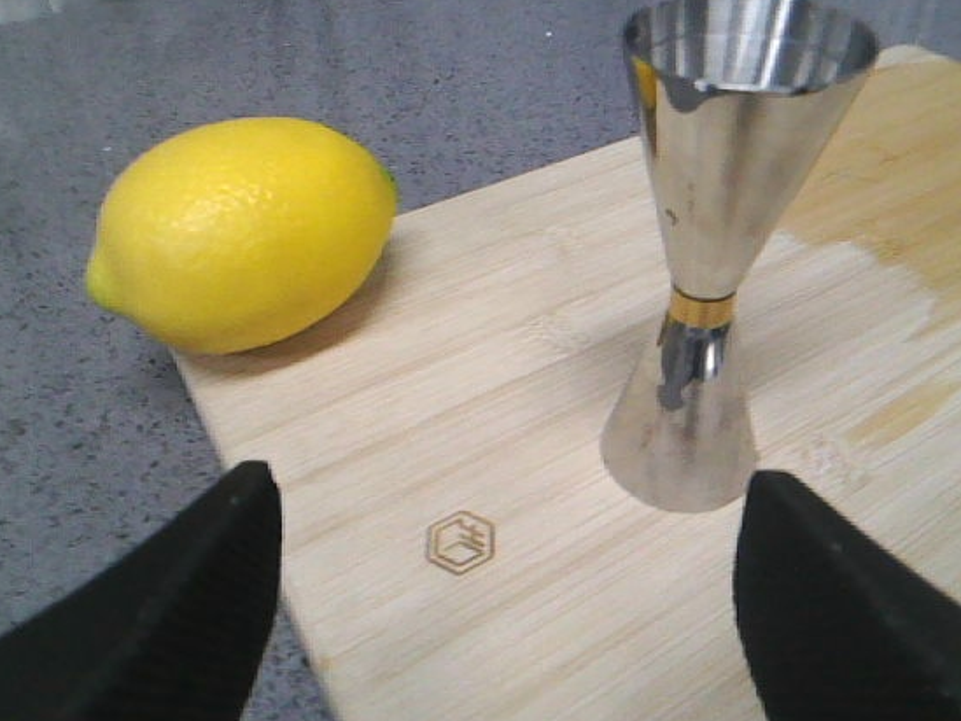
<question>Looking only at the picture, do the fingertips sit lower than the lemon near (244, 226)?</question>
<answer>Yes.</answer>
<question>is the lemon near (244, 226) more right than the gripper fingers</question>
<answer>no</answer>
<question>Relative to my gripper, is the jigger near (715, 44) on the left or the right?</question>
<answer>Looks like right.</answer>
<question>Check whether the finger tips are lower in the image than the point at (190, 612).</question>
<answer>No.</answer>
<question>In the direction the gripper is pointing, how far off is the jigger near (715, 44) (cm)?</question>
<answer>Roughly 8.2 centimeters.</answer>
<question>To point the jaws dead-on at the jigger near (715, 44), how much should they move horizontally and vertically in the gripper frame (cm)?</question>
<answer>You'd move 4.2 centimeters to the right and 5.5 centimeters up.</answer>
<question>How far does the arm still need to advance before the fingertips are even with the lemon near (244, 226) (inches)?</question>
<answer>4.9 inches or so.</answer>
